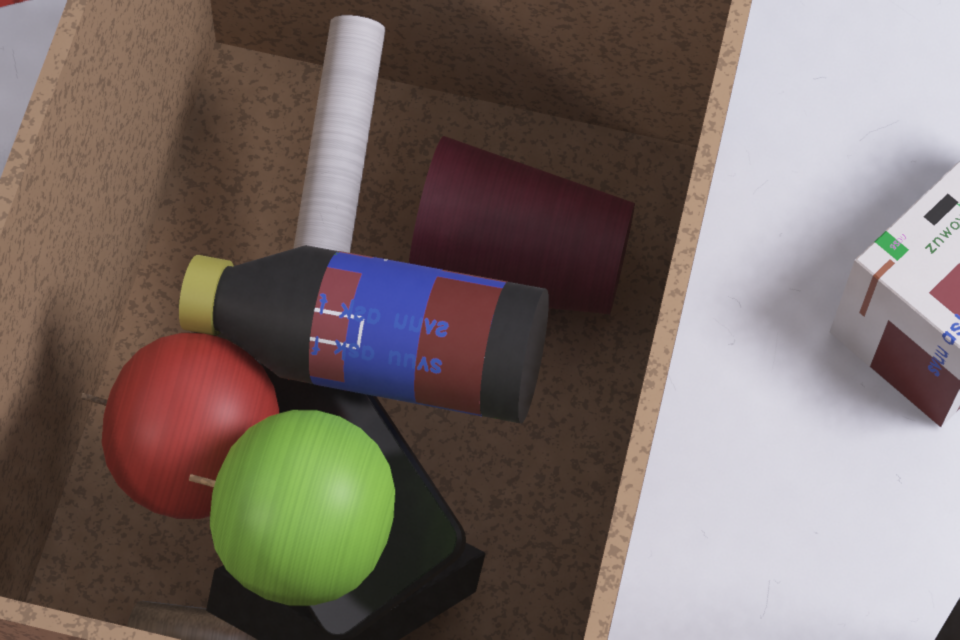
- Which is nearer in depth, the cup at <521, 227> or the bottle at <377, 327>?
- the bottle
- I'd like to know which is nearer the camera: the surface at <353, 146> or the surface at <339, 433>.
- the surface at <339, 433>
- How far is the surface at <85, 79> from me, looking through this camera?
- 38.5 inches
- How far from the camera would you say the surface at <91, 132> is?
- 39.6 inches
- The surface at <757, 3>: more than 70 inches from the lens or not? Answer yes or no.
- no
